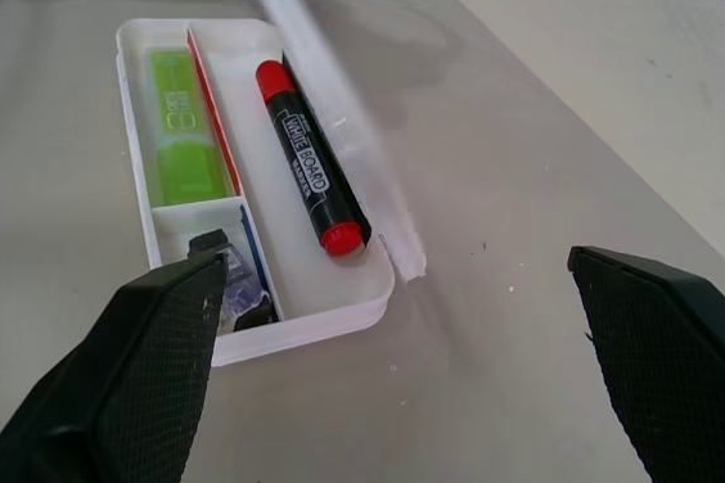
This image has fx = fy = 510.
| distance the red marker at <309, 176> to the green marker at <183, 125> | 0.07 m. |
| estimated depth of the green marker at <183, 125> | 0.24 m. |
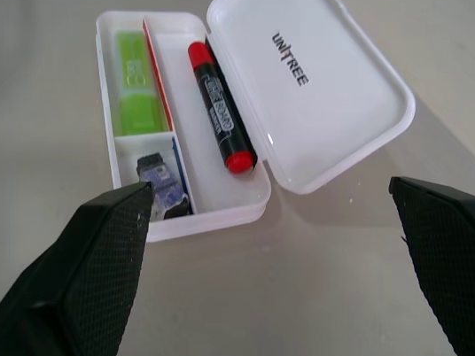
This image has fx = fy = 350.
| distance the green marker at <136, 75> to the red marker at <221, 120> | 0.07 m. |
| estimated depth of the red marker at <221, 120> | 0.23 m. |
